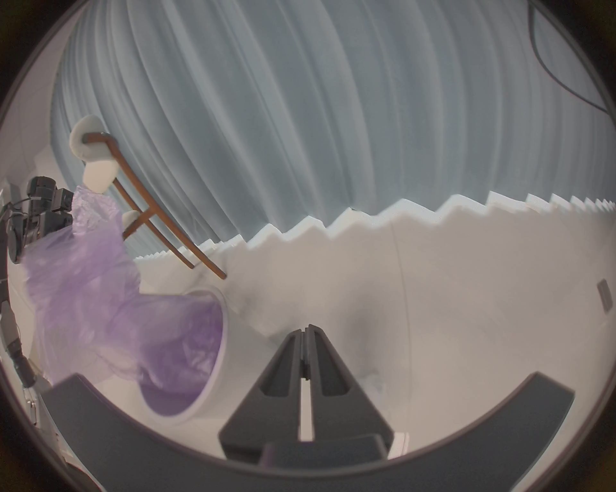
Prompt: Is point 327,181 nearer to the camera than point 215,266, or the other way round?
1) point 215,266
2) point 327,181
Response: 2) point 327,181

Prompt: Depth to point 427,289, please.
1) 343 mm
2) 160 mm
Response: 1) 343 mm

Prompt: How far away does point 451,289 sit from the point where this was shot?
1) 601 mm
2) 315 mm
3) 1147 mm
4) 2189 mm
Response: 2) 315 mm

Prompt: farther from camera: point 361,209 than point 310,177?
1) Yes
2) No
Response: 1) Yes

